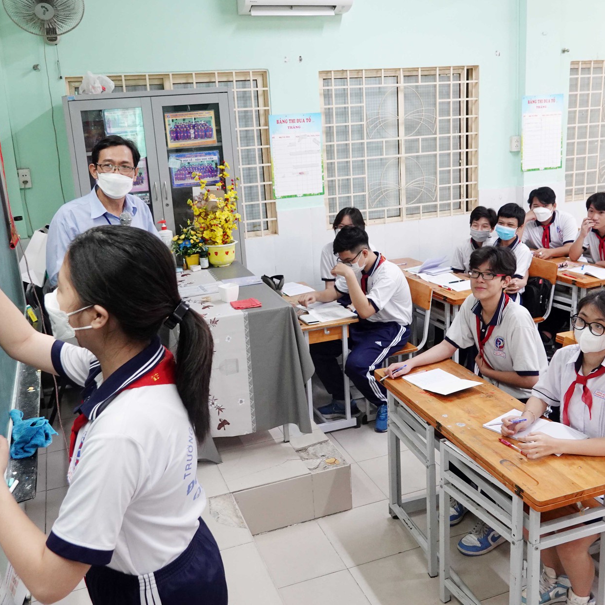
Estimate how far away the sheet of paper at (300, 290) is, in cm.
468.4
